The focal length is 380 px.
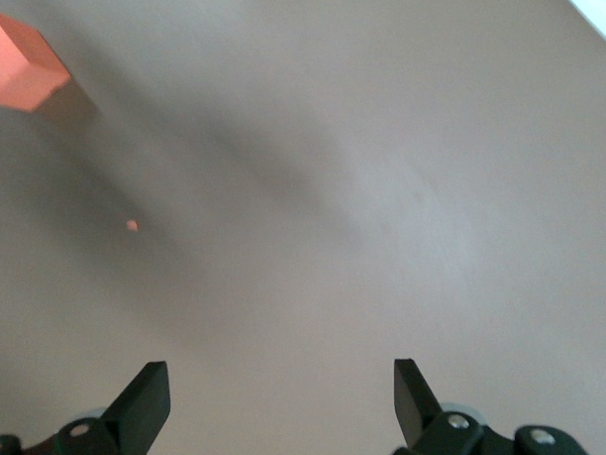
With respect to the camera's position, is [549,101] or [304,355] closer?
[549,101]

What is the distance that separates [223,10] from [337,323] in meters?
0.35

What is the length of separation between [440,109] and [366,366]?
0.952ft

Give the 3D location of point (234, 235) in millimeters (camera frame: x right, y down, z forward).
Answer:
(-76, 9, 423)

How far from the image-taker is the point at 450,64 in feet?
1.22

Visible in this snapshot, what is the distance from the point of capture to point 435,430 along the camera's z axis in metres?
0.10

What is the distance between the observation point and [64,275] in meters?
0.45

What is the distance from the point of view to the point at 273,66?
387 millimetres

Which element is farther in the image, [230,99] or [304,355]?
[304,355]

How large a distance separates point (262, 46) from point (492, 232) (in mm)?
305

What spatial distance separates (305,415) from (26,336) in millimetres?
354

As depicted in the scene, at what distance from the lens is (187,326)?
1.470ft

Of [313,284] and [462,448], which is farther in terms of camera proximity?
[313,284]

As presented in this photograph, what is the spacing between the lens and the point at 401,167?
395 millimetres

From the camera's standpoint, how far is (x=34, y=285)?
455mm

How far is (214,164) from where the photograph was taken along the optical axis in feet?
1.35

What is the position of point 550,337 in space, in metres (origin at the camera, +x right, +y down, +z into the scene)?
(0.271, 0.120, 0.413)
